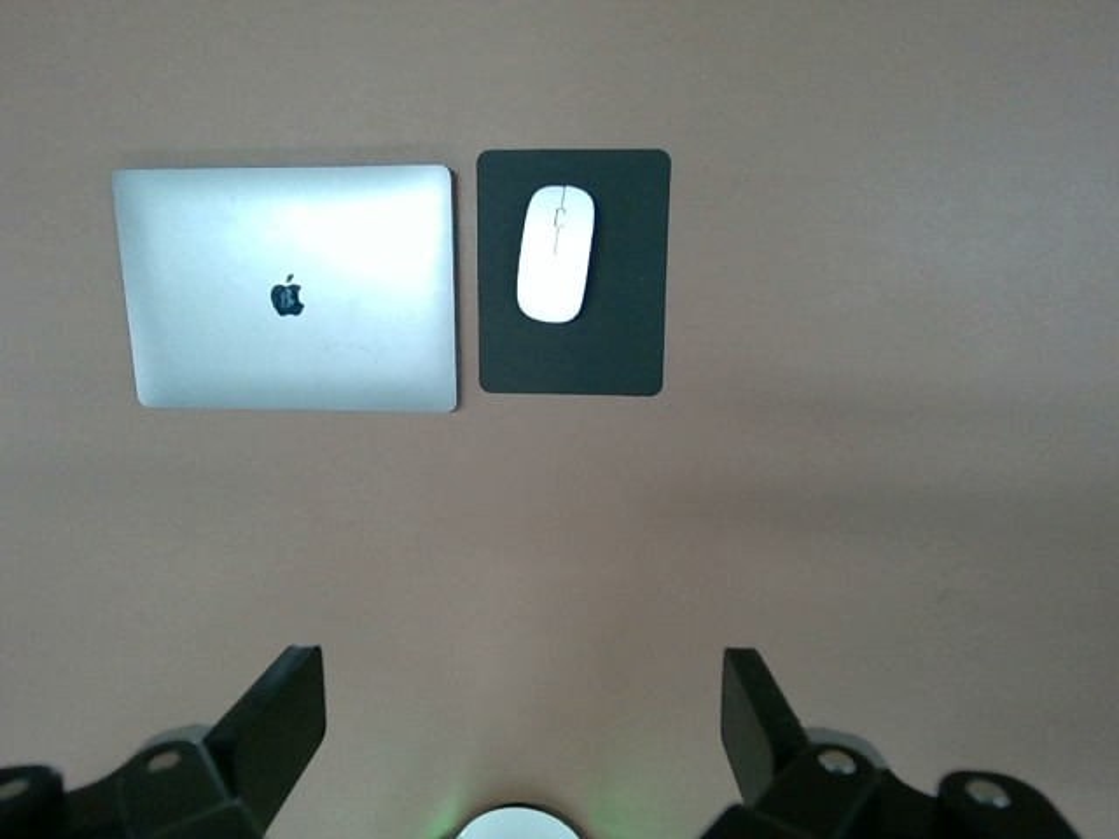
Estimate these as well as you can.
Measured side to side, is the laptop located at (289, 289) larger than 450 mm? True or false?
false
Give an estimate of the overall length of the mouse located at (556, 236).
115 mm
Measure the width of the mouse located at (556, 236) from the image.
56 mm
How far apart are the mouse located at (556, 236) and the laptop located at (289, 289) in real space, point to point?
243 mm
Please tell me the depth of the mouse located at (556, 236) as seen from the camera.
569 mm
